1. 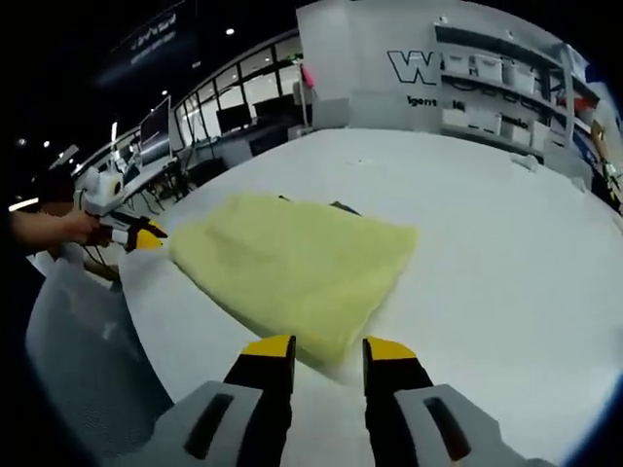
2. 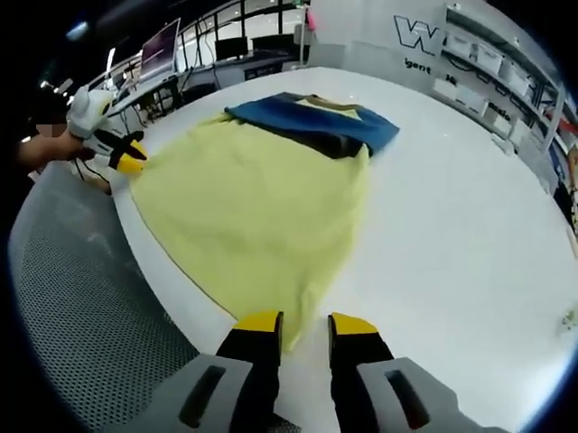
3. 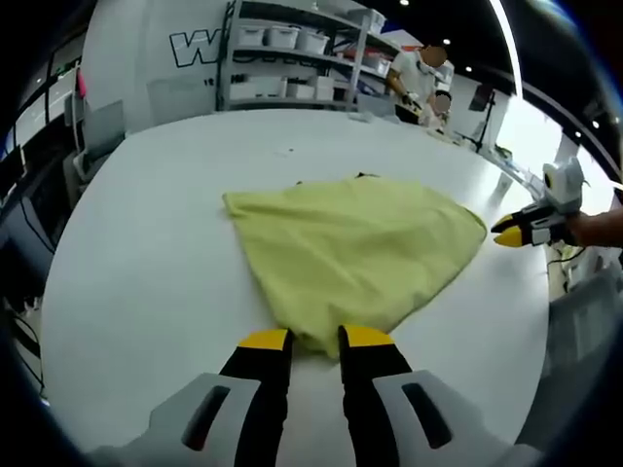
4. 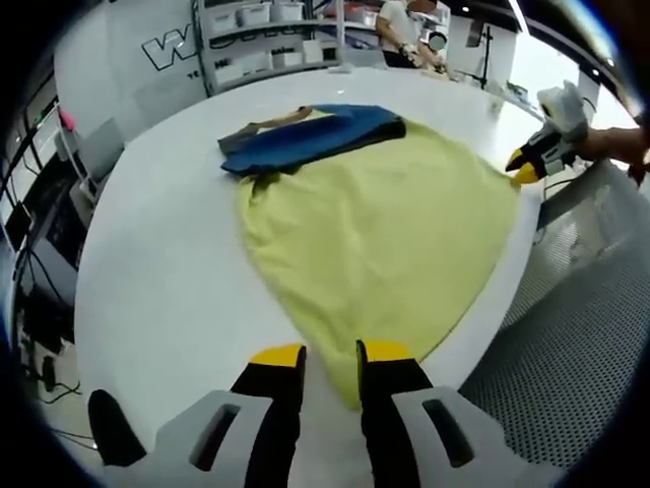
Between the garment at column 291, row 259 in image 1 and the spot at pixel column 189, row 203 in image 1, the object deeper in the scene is the spot at pixel column 189, row 203 in image 1.
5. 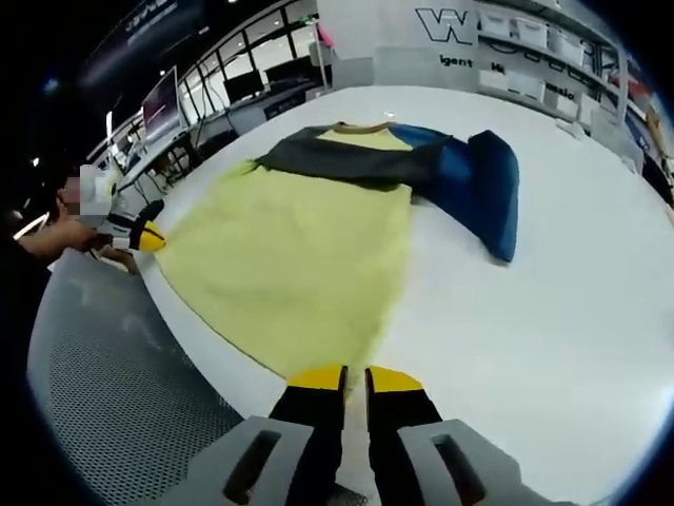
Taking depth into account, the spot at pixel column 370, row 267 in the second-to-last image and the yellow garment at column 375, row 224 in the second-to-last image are 1.8 in apart.
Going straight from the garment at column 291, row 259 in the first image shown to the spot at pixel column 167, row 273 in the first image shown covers 8.7 in.
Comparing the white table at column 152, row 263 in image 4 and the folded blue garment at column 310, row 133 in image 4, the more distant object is the folded blue garment.
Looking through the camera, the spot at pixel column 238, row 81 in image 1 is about 124.7 in away.
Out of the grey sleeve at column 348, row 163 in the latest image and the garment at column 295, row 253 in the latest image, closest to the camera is the garment.
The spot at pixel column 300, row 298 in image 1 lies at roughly 7.6 in from the camera.
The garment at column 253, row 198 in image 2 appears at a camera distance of 7.4 in.
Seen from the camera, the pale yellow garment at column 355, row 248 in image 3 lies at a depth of 7.5 in.
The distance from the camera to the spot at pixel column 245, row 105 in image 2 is 13.1 in.
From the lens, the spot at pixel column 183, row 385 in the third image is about 3.5 in away.
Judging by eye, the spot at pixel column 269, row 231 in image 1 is 11.3 in from the camera.
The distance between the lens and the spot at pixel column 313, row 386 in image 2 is 3.7 in.
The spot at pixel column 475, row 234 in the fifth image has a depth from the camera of 7.1 in.
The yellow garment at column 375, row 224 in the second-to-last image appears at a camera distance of 7.4 in.
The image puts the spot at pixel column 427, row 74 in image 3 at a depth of 47.2 in.
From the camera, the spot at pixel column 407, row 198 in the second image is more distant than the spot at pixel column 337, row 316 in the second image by 3.4 in.
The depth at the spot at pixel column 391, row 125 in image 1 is 51.9 in.
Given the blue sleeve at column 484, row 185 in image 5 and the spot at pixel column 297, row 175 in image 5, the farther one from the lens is the spot at pixel column 297, row 175 in image 5.
